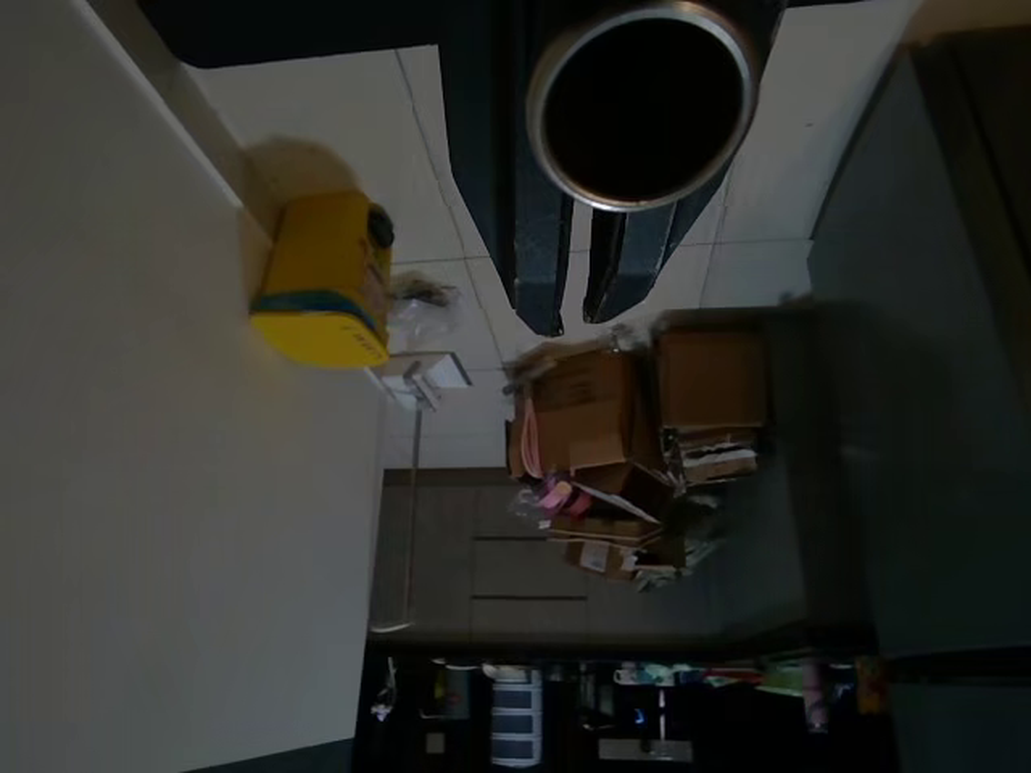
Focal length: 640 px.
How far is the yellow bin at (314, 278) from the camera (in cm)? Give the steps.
True span ~ 21.9 cm
Opposite edges: (266, 276), (387, 281)
Span in the image = sqrt((387 - 266)**2 + (281 - 276)**2) = 121 px
Distance from the camera = focal length * true span / span in the image = 640 * 21.9 / 121 = 115.8 cm
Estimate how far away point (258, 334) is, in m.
1.16
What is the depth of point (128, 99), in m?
0.86
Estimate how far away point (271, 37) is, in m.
0.90
